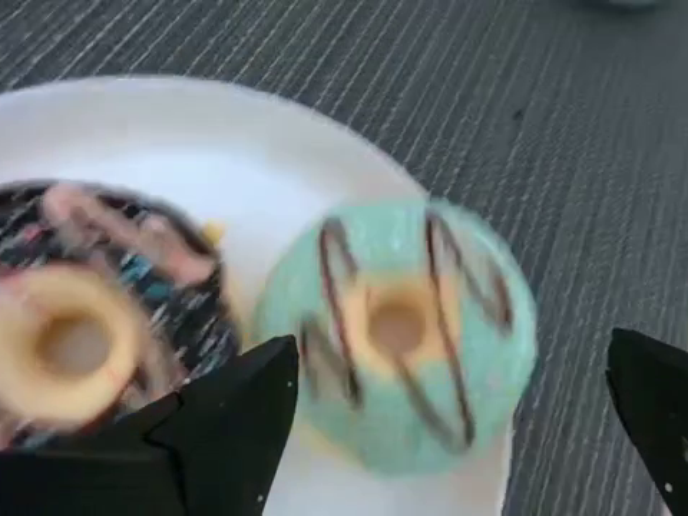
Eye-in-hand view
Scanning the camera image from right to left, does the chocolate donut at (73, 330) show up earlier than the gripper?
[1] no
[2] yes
1
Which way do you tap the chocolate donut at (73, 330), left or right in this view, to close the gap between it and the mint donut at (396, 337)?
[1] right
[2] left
1
